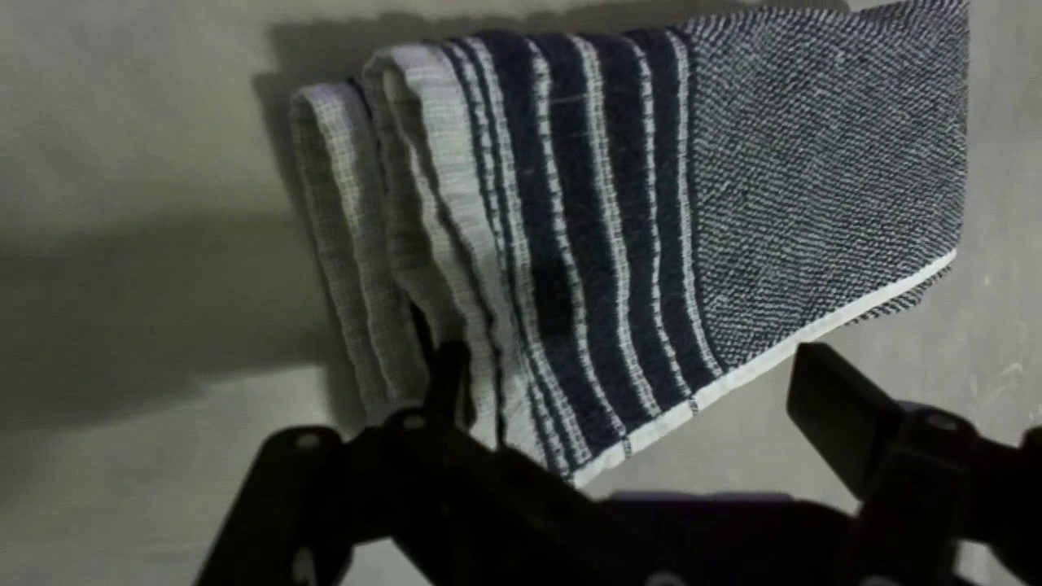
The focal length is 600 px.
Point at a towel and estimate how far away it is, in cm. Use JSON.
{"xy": [822, 179], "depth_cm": 26.4}
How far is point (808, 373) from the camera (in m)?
0.15
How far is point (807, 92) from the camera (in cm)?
24.5
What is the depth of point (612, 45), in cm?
18.4
